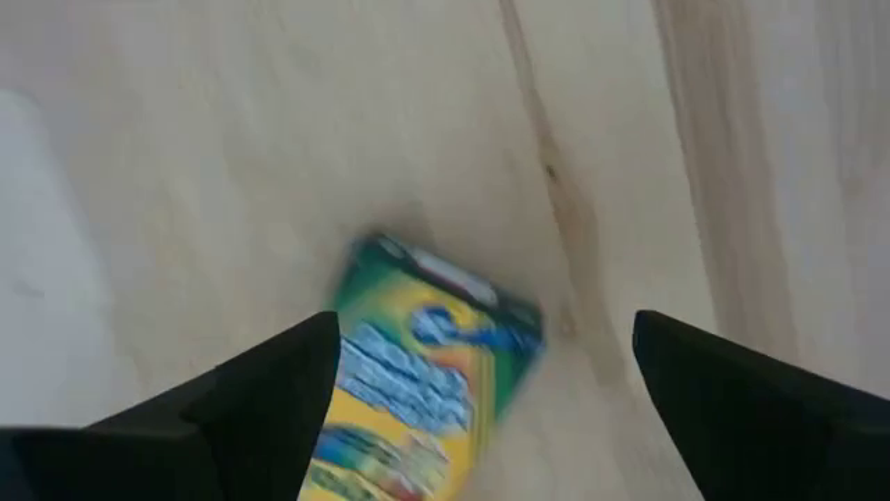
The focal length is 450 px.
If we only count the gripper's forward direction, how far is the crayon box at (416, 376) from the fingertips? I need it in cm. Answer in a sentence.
To be level with the crayon box at (416, 376), the gripper must still advance 3.5cm.
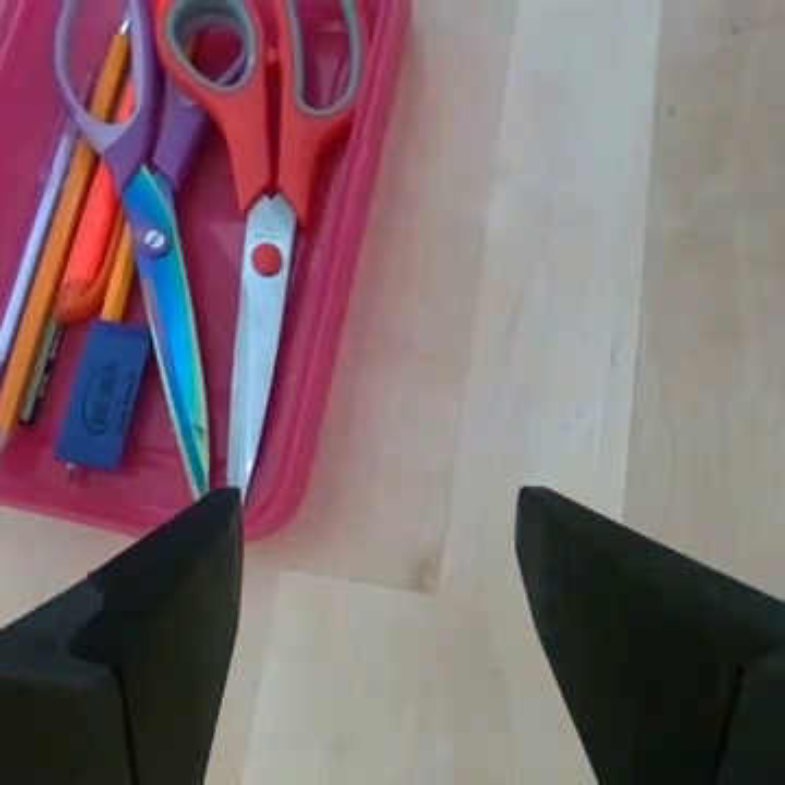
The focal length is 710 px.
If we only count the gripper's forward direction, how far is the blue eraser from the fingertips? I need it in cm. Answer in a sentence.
To be level with the blue eraser, the gripper must still advance 11.9cm.
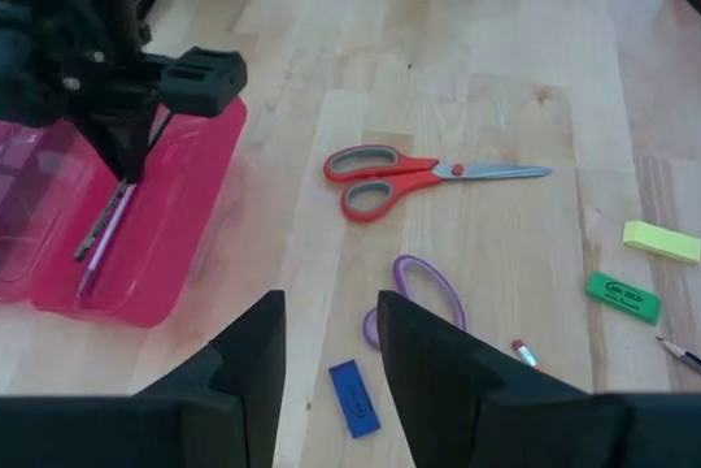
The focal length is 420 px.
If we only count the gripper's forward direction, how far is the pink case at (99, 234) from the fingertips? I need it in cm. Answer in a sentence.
To be level with the pink case at (99, 234), the gripper must still advance 25.3cm.
